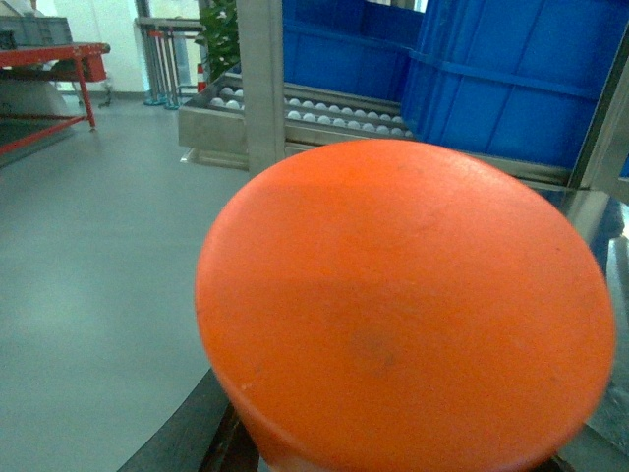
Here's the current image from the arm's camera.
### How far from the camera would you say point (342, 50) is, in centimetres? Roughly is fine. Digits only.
112

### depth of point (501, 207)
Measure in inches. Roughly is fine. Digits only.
3

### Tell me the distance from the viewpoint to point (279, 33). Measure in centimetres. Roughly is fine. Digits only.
59

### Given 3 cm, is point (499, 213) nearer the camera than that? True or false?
false

